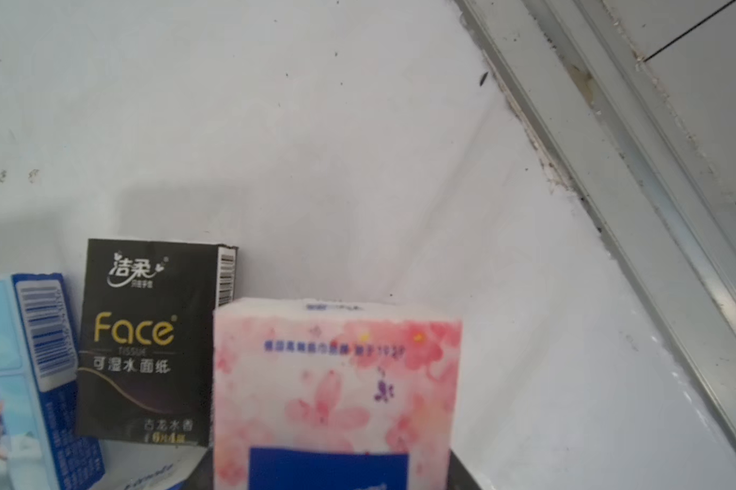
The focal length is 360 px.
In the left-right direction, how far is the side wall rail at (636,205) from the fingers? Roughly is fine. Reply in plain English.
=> Maybe 5 in right.
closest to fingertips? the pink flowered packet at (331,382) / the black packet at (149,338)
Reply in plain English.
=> The pink flowered packet.
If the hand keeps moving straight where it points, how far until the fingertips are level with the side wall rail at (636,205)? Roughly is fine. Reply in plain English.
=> Close to 3 in.
